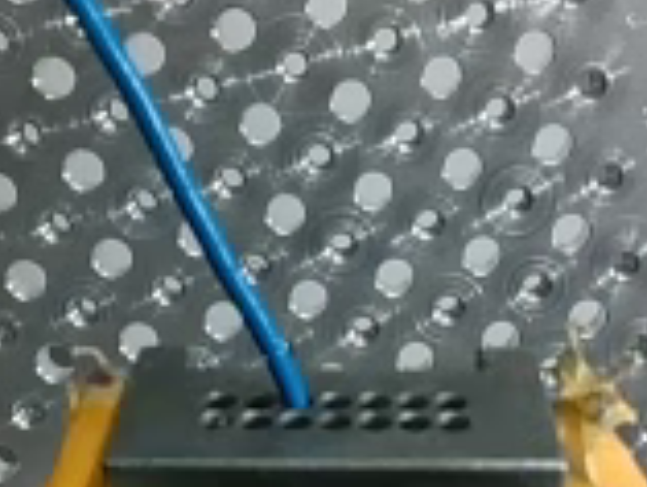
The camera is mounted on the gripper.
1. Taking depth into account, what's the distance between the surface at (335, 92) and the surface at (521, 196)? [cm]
The distance of the surface at (335, 92) from the surface at (521, 196) is about 5 centimeters.
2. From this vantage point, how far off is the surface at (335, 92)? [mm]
From where the picture was taken, the surface at (335, 92) is about 266 millimeters away.
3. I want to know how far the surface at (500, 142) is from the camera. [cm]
The estimated depth of the surface at (500, 142) from the camera is 27 centimeters.
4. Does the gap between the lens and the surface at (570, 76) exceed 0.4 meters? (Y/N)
N
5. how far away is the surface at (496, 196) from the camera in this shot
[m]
The camera is separated from the surface at (496, 196) by 0.27 meters.
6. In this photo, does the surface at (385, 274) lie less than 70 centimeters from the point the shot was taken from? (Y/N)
Y
